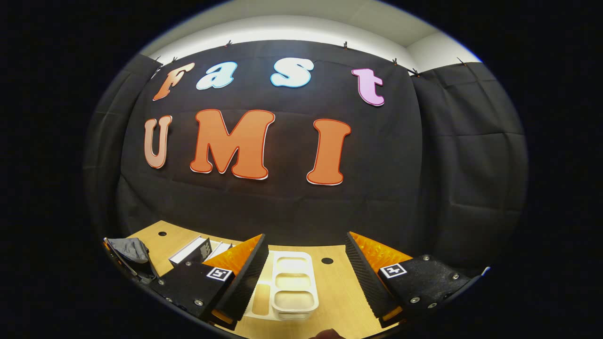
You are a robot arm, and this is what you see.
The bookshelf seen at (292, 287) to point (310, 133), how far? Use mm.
602 mm
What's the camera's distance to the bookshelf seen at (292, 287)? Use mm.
247 mm
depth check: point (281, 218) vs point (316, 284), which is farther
point (281, 218)
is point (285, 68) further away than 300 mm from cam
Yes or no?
yes
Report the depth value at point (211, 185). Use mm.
588 mm
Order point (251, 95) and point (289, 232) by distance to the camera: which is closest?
point (251, 95)
